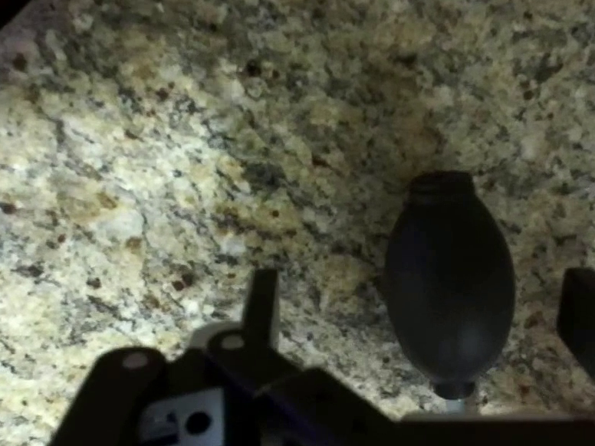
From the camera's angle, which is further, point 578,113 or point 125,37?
point 578,113

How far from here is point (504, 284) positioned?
21.1cm

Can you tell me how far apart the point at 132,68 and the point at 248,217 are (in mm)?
73

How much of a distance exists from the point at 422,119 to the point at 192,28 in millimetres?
101

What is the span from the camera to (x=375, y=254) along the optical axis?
25.1 centimetres

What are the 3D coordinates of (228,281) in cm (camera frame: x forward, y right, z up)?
(24.3, -2.9, -2.5)

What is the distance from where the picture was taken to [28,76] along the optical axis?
0.702ft

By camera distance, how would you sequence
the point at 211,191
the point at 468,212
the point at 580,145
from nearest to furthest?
the point at 468,212
the point at 211,191
the point at 580,145

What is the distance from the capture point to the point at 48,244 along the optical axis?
8.97 inches

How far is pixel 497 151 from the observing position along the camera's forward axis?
25.0 cm

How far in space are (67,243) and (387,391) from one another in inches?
6.22

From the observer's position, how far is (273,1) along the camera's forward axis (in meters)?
0.222

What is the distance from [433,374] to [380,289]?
47 millimetres

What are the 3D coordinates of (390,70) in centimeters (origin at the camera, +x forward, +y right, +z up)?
(23.5, 3.9, 6.3)

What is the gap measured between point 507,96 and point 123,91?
6.34 inches

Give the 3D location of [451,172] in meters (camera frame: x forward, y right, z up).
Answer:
(0.222, 0.061, 0.020)

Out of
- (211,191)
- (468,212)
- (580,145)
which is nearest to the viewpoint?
(468,212)

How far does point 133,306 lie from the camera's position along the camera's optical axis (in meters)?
0.238

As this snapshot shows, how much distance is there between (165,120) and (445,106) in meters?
0.118

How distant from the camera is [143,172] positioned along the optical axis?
8.97 inches

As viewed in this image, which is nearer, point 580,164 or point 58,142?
point 58,142

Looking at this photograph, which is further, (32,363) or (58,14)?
(32,363)

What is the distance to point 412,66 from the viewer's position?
236 millimetres
